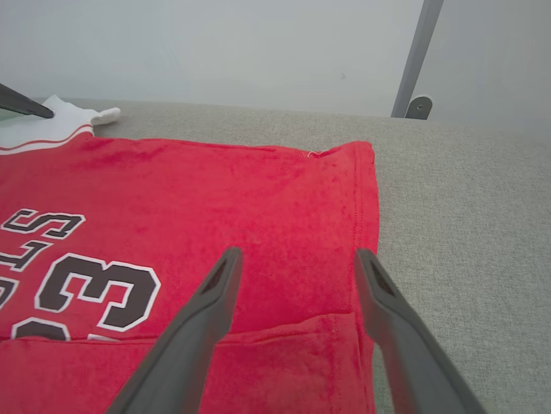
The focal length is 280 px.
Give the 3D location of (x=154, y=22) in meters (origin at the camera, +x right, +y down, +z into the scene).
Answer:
(-0.200, -0.303, 0.469)

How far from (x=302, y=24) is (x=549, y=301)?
1.512 ft

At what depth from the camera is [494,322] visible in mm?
179

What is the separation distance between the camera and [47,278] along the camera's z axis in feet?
0.675

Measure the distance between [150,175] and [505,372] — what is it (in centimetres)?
30.7

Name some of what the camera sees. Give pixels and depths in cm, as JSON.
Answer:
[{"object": "metal pole", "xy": [415, 58], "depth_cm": 44.9}, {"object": "red cloth", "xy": [214, 189], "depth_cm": 25.2}]

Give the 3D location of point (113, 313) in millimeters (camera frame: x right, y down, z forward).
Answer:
(-105, 69, 189)

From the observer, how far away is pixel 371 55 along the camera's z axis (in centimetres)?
45.5

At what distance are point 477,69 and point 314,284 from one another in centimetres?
56.7

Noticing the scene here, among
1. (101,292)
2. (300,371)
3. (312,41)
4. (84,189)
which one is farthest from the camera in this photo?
(312,41)

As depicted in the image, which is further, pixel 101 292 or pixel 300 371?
pixel 101 292

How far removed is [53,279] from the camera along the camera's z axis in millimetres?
205

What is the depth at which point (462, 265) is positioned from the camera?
0.671ft

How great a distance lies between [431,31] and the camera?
42.6 centimetres

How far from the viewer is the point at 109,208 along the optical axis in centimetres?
24.1

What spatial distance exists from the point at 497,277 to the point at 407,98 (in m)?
0.405

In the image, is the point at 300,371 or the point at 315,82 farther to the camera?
the point at 315,82

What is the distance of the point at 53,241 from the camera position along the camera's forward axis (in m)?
0.222
